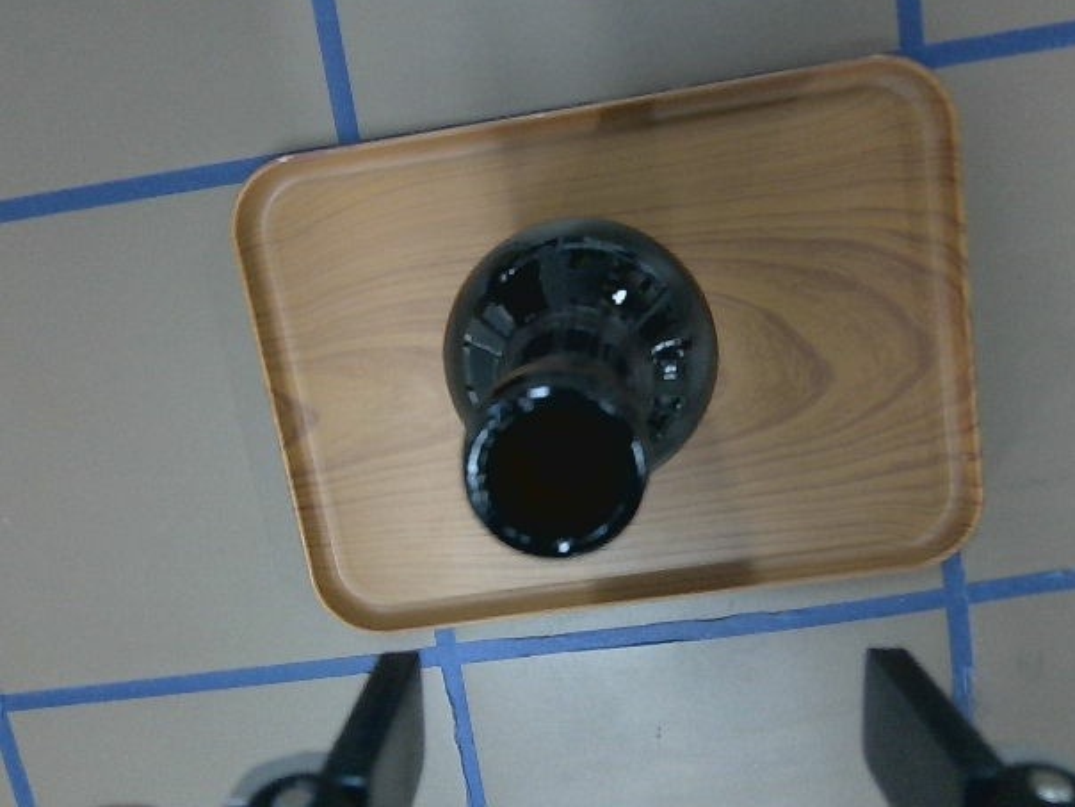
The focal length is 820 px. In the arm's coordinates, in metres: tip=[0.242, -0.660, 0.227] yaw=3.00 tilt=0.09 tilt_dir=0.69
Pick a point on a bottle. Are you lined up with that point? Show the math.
Bottle: at (579, 348)
Going straight down, the gripper lands at: (630, 425)
Error right in the picture ≈ -0.011 m
Error up in the picture ≈ 0.063 m
Picture right, in the arm's axes = (cos(yaw), sin(yaw)) = (cos(3.00), sin(3.00)) = (-0.990, 0.141)
Picture up, in the arm's axes = (-sin(yaw), cos(yaw)) = (-0.141, -0.990)
Move = error right · picture right + error up · picture up = -0.011 · (-0.990, 0.141) + 0.063 · (-0.141, -0.990) = (0.002, -0.064) m
Target = tip + move = (0.242, -0.660) + (0.002, -0.064) = (0.244, -0.724) m
Length of the move = √(0.002² + (-0.064)²) = 0.064 m
Lined up (within 0.02 m)? 0.064 ≥ 0.02, so no
